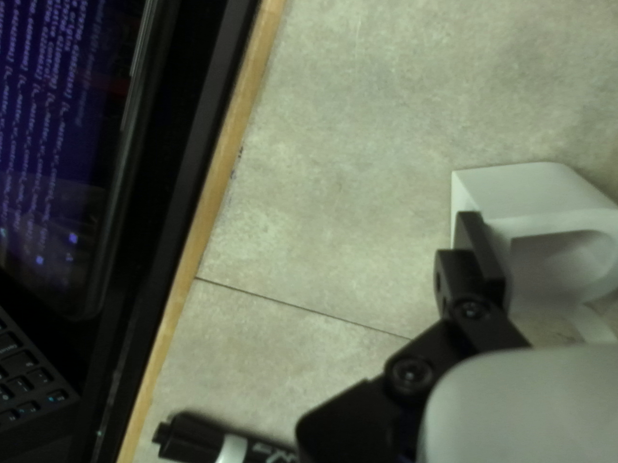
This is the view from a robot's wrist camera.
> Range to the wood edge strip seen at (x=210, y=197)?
18.3 centimetres.
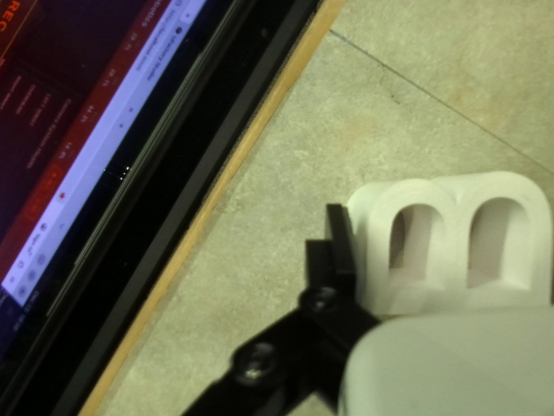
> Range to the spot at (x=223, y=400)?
9.2 centimetres.
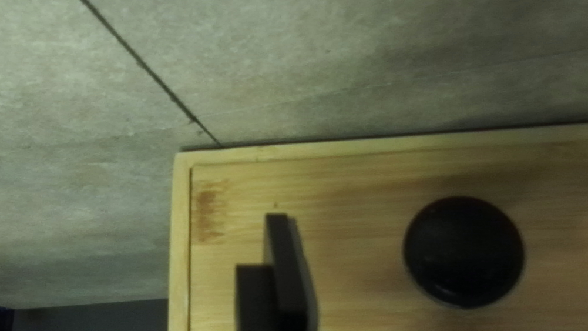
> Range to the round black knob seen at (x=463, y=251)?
17.7 centimetres.
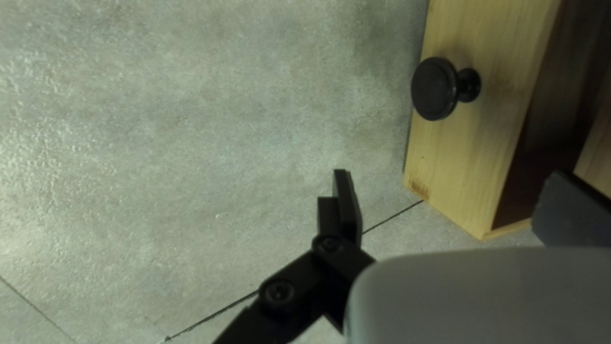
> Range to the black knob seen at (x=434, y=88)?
16.5 centimetres.
